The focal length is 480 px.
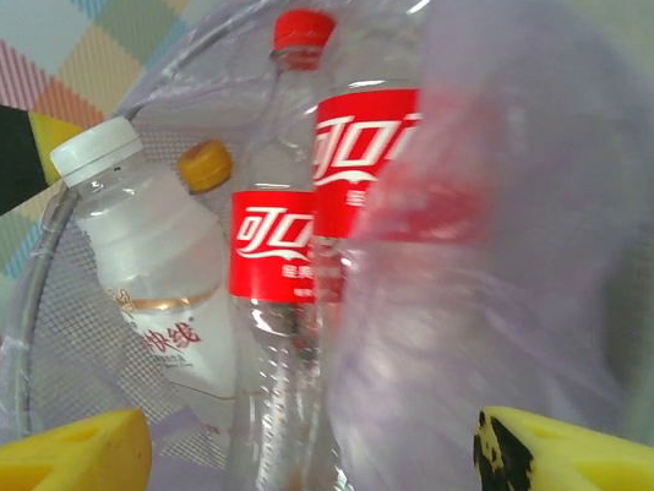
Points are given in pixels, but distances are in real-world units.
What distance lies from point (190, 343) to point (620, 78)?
1.379 ft

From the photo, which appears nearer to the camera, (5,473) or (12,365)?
(5,473)

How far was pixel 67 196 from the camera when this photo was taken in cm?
22.4

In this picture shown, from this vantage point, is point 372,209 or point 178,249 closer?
point 372,209

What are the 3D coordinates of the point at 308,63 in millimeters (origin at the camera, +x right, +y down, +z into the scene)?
(-9, -81, 214)

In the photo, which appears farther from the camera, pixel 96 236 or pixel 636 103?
pixel 636 103

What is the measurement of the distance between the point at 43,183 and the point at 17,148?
19 mm

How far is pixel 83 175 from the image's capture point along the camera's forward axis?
211mm

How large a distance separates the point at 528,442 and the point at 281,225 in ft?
0.439

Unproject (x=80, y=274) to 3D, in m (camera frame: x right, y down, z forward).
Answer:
(-0.126, 0.015, 0.238)

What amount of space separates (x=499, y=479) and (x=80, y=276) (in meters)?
0.220

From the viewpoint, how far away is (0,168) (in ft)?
0.685

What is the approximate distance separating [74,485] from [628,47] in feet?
1.700

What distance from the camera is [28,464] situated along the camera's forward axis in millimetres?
68

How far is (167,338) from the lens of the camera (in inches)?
8.98

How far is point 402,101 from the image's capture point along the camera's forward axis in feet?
0.501

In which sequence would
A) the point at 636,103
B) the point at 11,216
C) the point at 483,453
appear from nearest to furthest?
the point at 483,453 → the point at 636,103 → the point at 11,216

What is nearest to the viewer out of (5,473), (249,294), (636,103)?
(5,473)

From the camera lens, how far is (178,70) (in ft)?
0.766

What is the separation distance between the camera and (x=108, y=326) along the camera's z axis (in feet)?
0.803

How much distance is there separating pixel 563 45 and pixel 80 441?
1.691ft

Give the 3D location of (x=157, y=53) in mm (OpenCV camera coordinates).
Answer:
(-239, -271, 667)

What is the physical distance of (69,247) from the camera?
233 mm
